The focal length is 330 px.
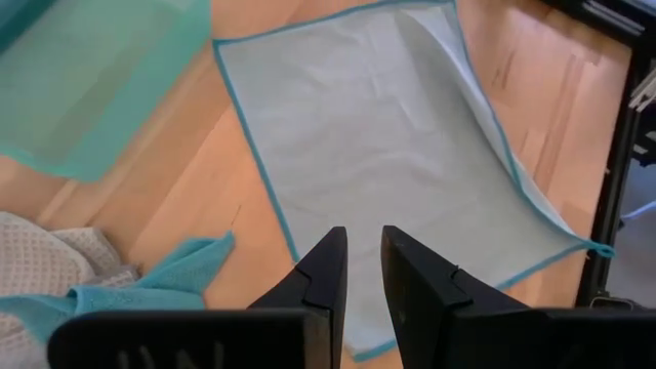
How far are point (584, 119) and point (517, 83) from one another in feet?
0.36

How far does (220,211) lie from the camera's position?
35.5cm

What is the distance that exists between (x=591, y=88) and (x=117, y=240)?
64.4 centimetres

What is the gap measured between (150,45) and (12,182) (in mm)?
205

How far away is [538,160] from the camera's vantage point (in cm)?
43.2

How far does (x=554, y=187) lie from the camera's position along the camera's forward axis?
425 millimetres

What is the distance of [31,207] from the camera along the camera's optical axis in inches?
12.93

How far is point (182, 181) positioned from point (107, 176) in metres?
0.08

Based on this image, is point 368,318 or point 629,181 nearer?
point 368,318

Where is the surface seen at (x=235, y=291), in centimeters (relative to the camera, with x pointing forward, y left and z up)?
(33.6, 9.7, -10.6)

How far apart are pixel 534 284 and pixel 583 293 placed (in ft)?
0.20

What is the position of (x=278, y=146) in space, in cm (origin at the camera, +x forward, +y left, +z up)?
(38.4, 6.1, 4.8)

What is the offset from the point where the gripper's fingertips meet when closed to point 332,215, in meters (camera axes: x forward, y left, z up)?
(0.262, 0.008, -0.012)

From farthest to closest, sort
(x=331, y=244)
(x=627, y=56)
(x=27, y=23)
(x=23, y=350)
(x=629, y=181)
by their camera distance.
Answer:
(x=627, y=56), (x=629, y=181), (x=27, y=23), (x=23, y=350), (x=331, y=244)

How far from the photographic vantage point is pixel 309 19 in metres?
0.44

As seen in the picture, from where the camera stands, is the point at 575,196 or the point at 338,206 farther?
the point at 575,196

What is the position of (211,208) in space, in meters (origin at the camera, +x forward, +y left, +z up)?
(0.354, 0.128, -0.022)

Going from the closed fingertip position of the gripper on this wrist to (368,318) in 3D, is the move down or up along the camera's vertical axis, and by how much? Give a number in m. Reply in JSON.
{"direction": "down", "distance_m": 0.119}

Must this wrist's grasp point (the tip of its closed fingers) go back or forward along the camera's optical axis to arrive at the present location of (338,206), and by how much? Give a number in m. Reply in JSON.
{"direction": "forward", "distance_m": 0.266}

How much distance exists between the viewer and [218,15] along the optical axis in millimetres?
417

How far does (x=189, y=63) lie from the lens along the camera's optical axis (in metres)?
0.39

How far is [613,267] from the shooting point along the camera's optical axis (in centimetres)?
40.7

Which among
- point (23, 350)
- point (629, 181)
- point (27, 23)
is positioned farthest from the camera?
point (629, 181)

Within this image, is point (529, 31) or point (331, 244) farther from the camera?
point (529, 31)

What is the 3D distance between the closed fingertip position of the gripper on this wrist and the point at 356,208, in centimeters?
26.9

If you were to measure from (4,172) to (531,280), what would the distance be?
583 millimetres

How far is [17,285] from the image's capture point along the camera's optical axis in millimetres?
305
